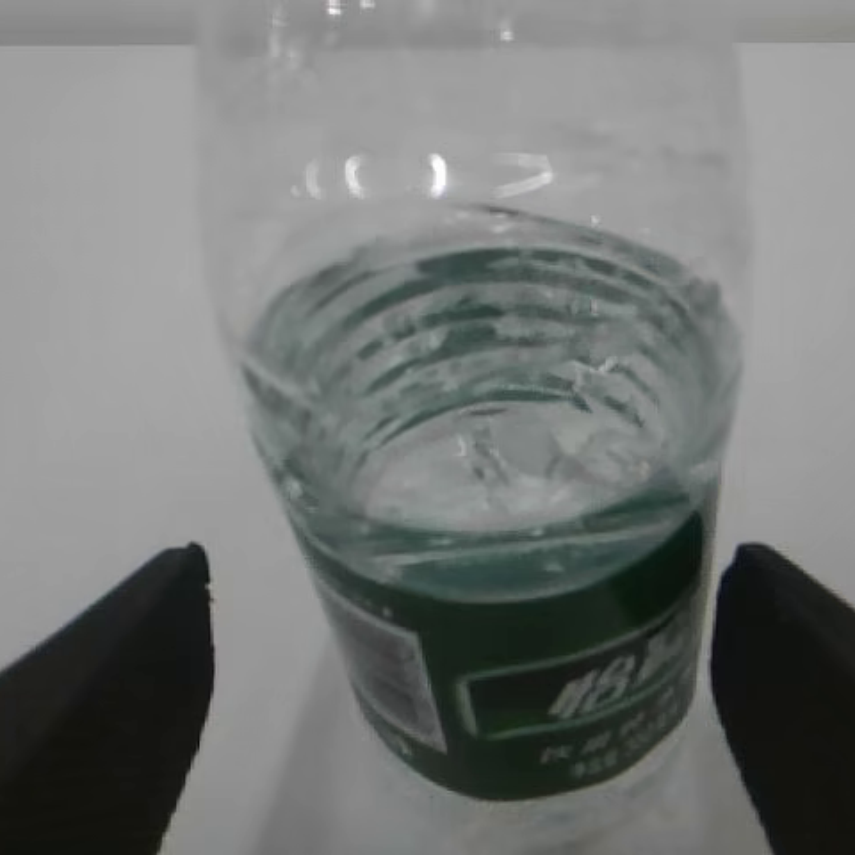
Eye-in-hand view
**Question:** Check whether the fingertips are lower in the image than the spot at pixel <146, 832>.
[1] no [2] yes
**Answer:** 1

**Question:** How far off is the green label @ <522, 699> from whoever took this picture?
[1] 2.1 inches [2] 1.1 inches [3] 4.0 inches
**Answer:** 3

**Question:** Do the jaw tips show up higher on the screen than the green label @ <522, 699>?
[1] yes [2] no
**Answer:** 1

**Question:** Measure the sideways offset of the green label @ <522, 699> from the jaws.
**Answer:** 0.3 inches to the right.

